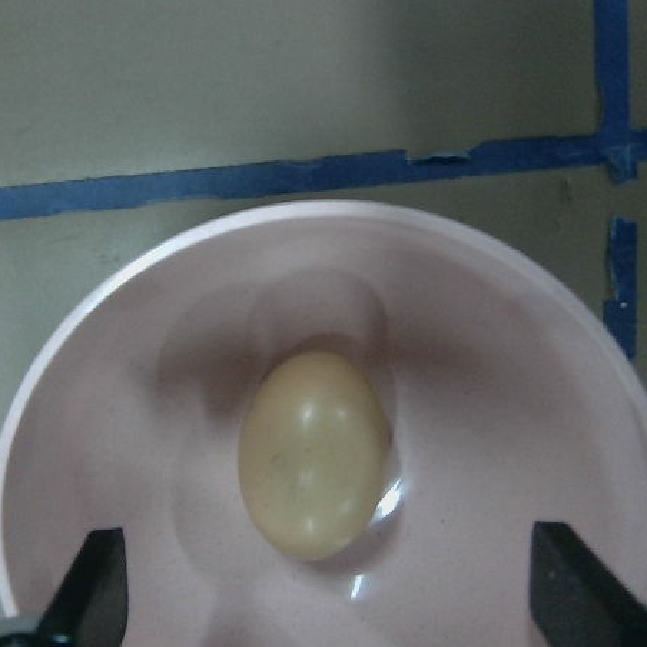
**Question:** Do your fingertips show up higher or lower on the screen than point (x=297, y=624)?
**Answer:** higher

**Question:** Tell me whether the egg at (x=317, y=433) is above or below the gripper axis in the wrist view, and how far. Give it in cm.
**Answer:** 2.1 centimetres up

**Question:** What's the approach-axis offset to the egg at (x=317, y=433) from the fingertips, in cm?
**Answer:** 2.0 centimetres

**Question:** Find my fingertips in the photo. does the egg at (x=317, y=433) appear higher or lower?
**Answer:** higher

